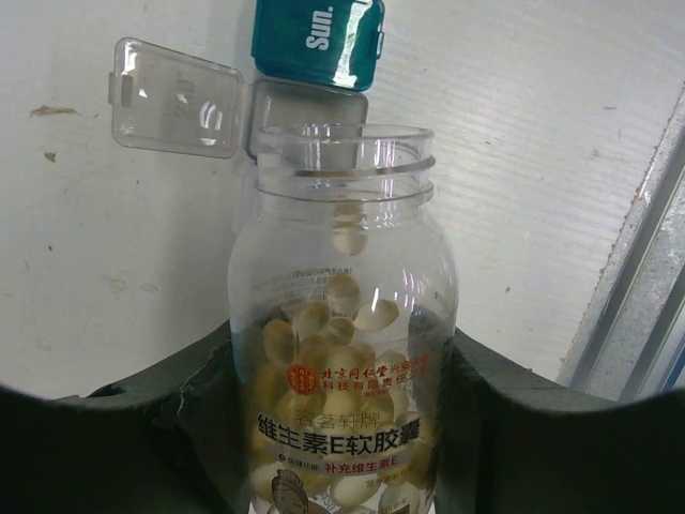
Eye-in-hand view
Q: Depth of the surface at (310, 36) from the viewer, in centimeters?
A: It's roughly 12.8 centimeters from the lens.
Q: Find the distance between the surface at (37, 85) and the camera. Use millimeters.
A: It's about 148 millimeters away.
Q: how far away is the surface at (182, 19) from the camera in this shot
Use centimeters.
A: The camera is 14.6 centimeters from the surface at (182, 19).
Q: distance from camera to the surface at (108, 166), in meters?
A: About 0.157 meters.
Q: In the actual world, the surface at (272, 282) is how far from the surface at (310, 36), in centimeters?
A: Around 8.8 centimeters, point to point.
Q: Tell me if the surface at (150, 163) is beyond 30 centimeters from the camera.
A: No.
